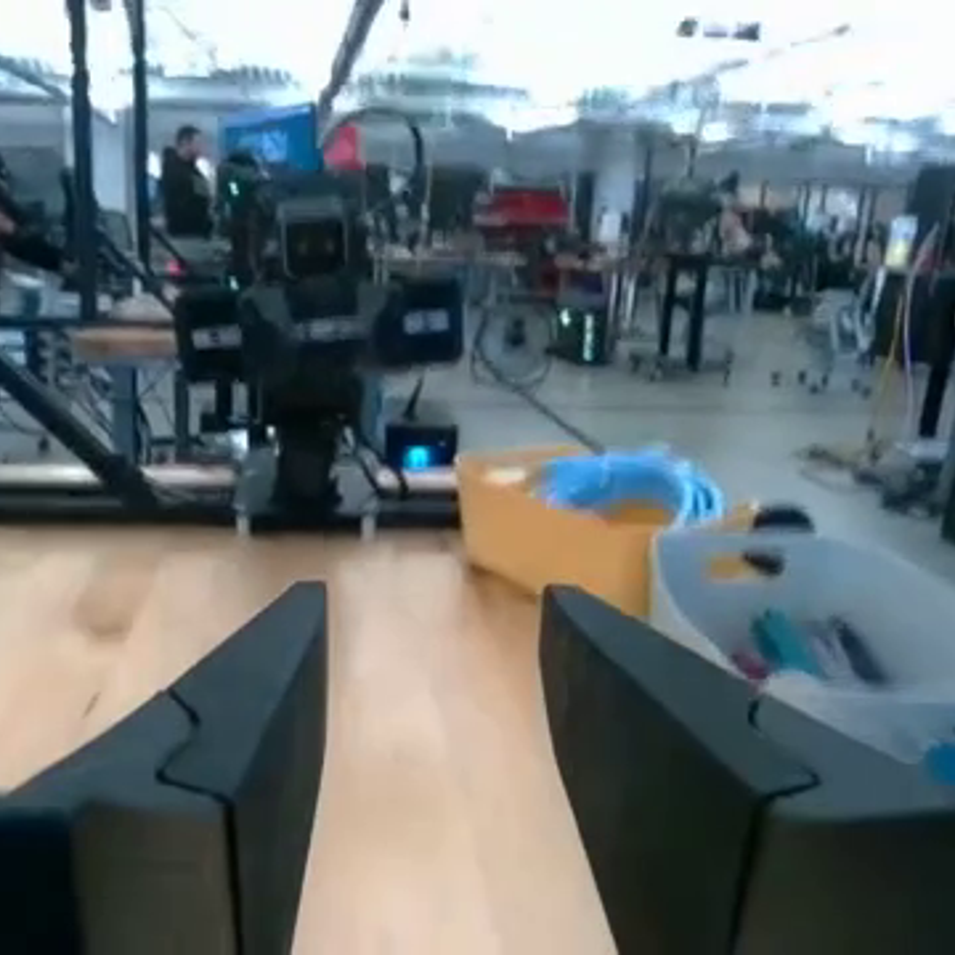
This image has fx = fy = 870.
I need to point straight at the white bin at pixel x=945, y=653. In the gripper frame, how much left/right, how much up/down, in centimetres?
right: 28.9; down: 18.5
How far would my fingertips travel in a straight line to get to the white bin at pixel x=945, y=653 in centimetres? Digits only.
44.4
